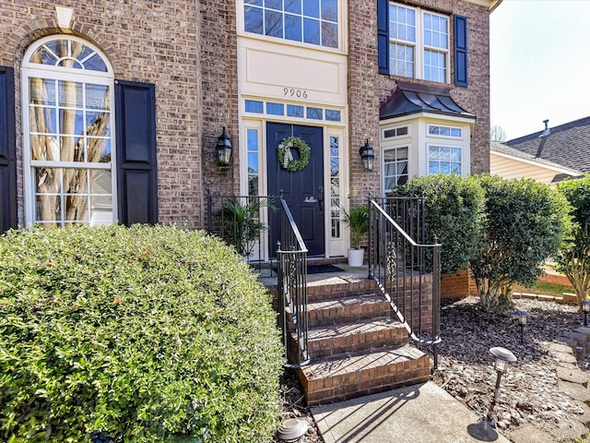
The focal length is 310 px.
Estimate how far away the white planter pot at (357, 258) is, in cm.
532.0
